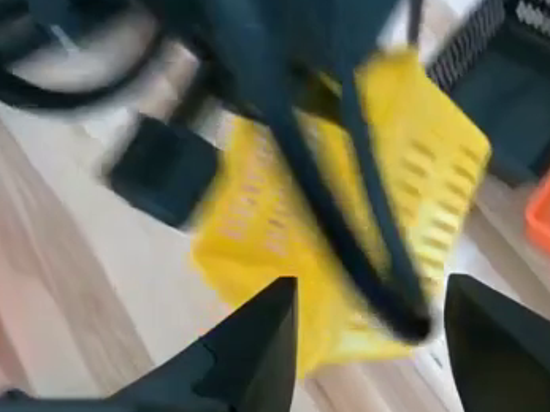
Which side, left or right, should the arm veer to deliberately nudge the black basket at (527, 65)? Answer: right
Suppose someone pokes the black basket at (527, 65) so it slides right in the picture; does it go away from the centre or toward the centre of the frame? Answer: away from the centre
